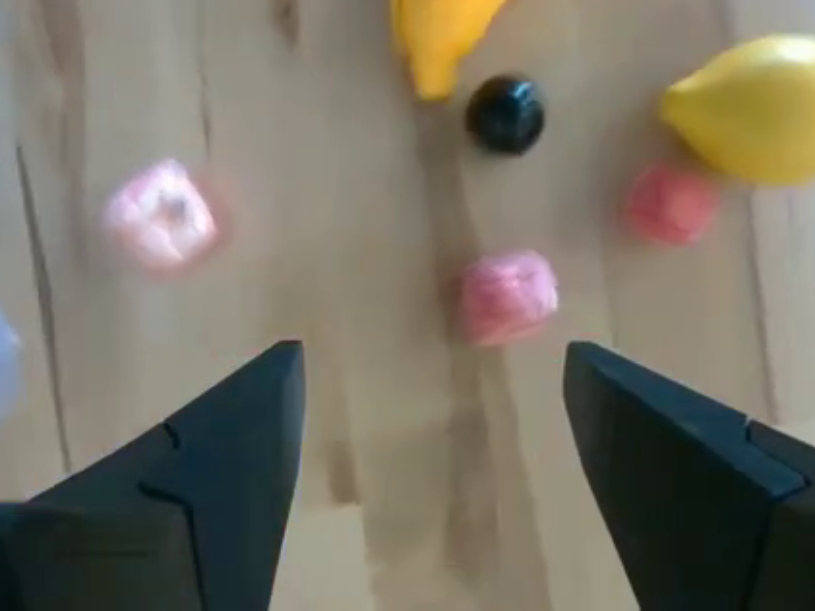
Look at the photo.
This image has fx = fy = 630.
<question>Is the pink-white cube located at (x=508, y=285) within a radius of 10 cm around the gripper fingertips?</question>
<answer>yes</answer>
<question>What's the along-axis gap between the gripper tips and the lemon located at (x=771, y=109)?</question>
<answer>8.3 cm</answer>
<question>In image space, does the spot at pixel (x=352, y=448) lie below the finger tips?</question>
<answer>yes</answer>
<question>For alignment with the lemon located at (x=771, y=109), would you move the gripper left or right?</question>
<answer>right</answer>
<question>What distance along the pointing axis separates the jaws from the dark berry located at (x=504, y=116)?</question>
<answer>8.9 cm</answer>
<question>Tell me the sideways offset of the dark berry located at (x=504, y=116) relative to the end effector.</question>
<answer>2.1 cm right</answer>
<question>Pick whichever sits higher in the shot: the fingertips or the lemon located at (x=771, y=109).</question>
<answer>the lemon located at (x=771, y=109)</answer>
